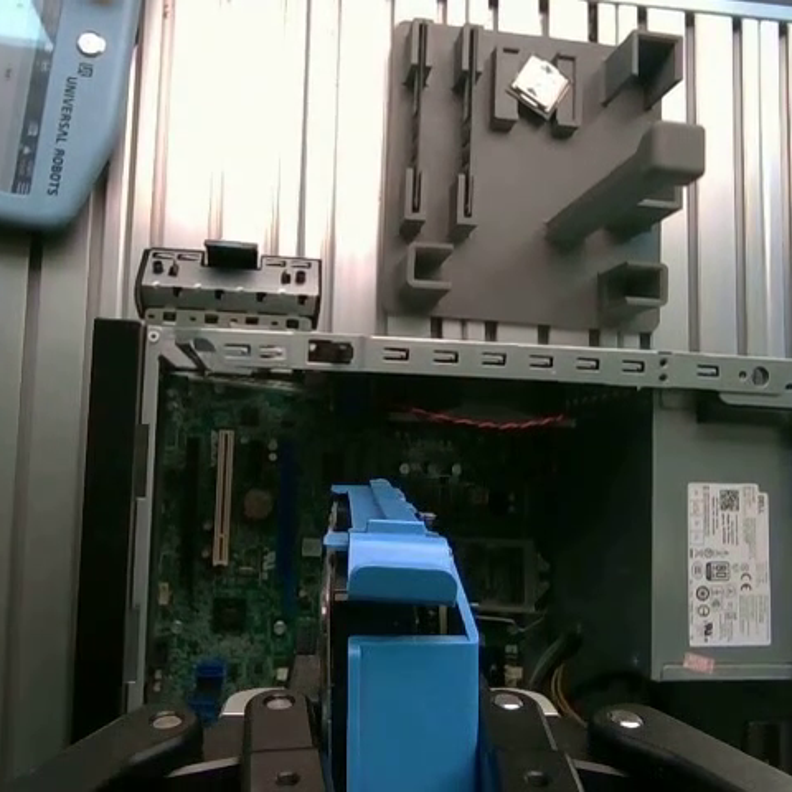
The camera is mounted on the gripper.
Which one is more distant from the lens: the blue rail or the power supply? the power supply
Quick check: width of the grey parts holder? 201 mm
From this vantage point, how far off is the grey parts holder? 477 mm
I need the actual distance from the blue rail seen at column 406, row 652 to the grey parts holder seen at column 543, row 164, not the on-screen one. 449 mm
